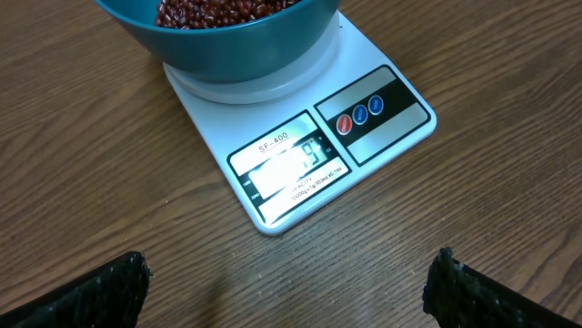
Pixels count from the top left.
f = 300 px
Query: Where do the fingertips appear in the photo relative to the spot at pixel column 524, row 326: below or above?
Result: Above.
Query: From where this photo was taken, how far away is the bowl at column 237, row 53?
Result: 0.159 m.
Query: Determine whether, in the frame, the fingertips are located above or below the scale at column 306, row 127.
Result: Below.
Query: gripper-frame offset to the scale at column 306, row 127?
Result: Right by 0.010 m / up by 0.004 m / forward by 0.131 m.
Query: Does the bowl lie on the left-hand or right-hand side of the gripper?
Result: Left.
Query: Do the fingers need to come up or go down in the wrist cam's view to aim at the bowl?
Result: Up.
